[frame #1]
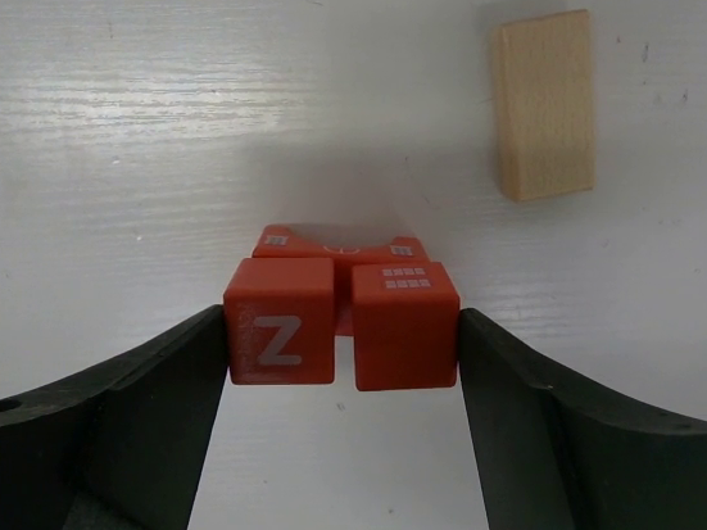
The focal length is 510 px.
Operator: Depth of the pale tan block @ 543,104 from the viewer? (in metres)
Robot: Approx. 0.163 m
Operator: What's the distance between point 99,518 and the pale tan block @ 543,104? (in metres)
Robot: Approx. 0.161 m
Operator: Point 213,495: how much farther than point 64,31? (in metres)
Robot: Approx. 0.064 m
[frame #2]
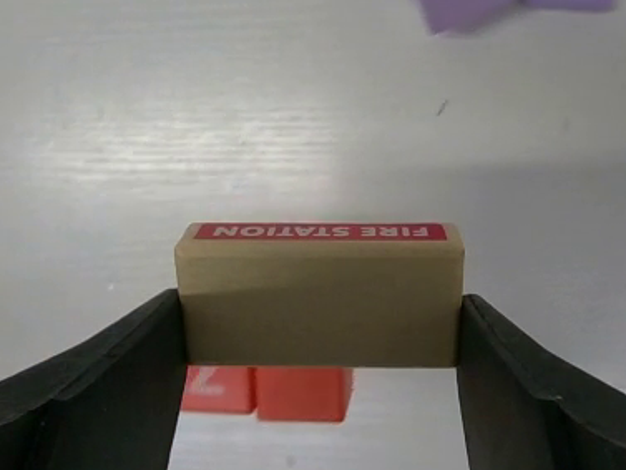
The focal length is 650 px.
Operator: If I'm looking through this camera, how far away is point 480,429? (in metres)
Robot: Approx. 0.119 m
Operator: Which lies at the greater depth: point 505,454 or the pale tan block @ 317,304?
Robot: The pale tan block @ 317,304
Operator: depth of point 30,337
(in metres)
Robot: Approx. 0.290 m
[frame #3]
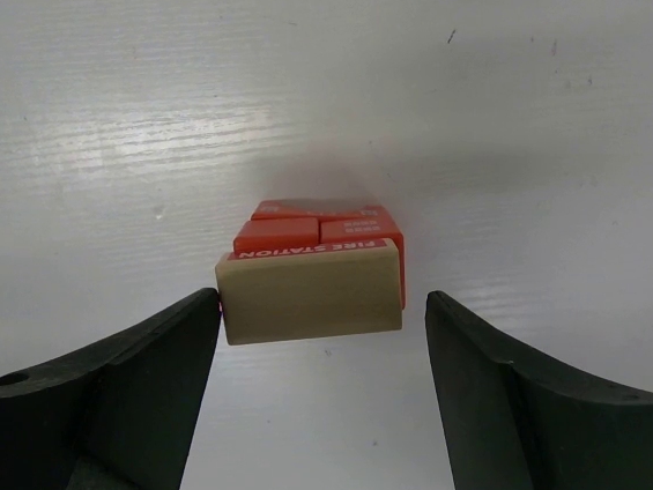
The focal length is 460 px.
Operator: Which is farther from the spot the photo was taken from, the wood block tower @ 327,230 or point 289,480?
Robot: Point 289,480
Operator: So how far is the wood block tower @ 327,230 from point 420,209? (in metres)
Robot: Approx. 0.067 m
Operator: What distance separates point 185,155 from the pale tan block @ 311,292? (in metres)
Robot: Approx. 0.104 m
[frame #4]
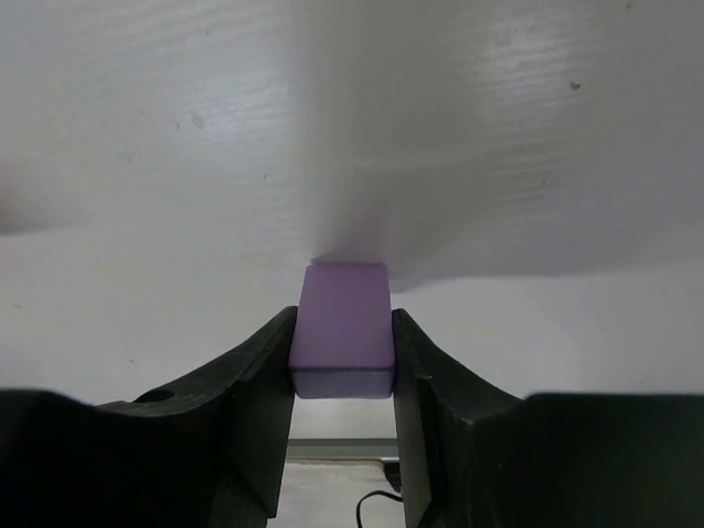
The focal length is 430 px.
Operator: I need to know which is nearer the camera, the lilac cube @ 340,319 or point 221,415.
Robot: Point 221,415
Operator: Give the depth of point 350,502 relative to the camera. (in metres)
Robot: Approx. 0.468 m
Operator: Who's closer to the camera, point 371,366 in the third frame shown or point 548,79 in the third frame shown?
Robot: Point 548,79 in the third frame shown
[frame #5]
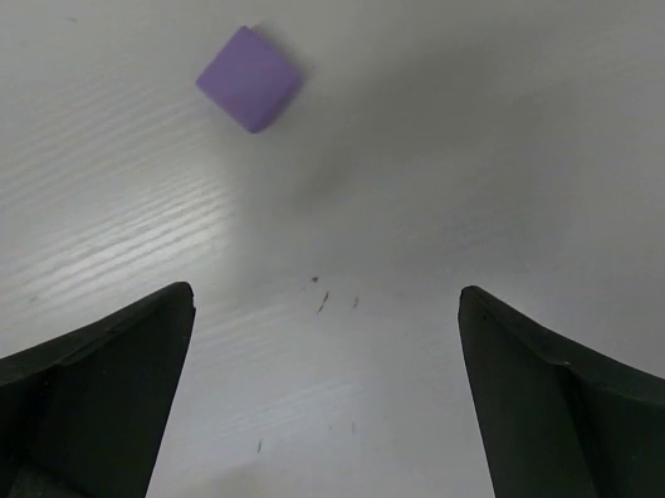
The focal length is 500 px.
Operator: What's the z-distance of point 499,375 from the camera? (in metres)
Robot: Approx. 0.110 m
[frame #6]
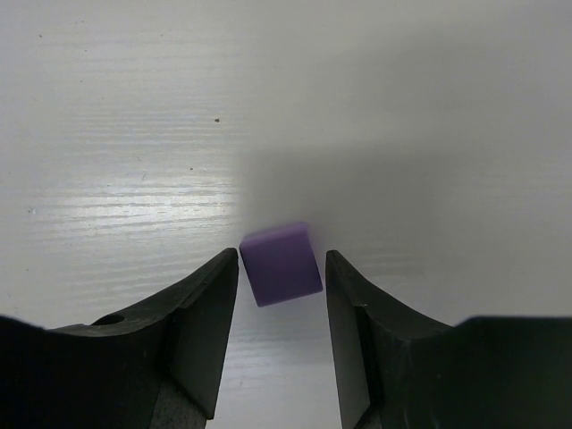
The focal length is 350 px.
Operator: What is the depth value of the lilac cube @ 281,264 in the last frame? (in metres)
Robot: Approx. 0.135 m
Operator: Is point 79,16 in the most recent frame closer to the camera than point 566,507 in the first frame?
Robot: Nope
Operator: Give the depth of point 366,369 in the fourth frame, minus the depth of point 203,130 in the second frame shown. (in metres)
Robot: -0.142 m
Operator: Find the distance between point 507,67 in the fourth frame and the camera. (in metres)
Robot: Approx. 0.099 m
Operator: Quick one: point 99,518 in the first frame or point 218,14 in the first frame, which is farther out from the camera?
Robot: Point 218,14 in the first frame
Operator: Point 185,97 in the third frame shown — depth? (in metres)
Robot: Approx. 0.201 m
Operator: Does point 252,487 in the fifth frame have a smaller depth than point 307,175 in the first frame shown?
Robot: Nope
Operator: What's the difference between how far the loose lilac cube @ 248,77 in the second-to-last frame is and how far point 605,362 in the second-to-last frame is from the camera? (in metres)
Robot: Approx. 0.099 m
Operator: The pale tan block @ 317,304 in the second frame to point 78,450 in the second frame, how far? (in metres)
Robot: Approx. 0.059 m
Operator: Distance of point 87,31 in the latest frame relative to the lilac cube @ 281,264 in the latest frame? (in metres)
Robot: Approx. 0.126 m
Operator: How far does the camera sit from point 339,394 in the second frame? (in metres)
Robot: Approx. 0.210 m
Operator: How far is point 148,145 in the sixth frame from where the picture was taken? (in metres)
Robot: Approx. 0.152 m
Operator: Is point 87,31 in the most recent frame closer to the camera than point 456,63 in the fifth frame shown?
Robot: Yep
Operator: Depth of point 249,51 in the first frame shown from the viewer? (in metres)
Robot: Approx. 0.170 m
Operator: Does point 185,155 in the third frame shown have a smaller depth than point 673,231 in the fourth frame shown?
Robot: Nope
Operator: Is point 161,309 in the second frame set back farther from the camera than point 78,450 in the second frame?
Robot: Yep
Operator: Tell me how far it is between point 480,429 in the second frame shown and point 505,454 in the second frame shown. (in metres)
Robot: Approx. 0.019 m
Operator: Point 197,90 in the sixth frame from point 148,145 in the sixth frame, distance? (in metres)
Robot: Approx. 0.032 m
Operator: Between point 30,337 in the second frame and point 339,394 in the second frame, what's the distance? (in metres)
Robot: Approx. 0.154 m
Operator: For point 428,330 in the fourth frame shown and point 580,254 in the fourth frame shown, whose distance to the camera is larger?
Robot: Point 428,330 in the fourth frame shown
